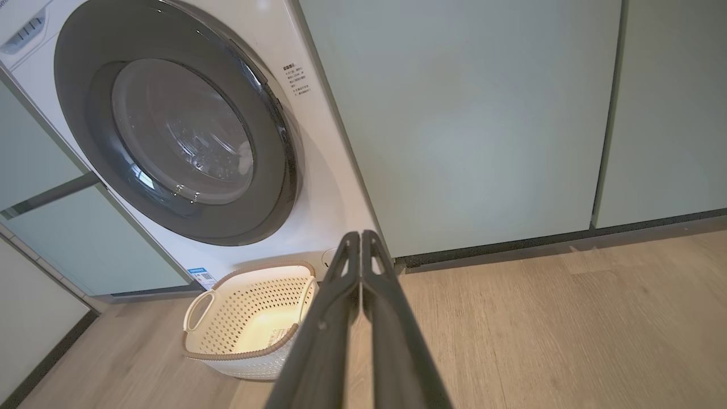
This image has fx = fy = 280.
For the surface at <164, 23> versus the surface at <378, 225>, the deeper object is the surface at <378, 225>.
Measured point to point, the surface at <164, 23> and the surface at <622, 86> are 26.4 inches apart.
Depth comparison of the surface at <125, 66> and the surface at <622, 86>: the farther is the surface at <125, 66>.
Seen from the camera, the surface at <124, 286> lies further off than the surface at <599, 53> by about 21.4 inches.
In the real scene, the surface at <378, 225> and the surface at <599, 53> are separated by 17.9 inches, point to point.
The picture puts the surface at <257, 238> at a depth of 24.0 inches.
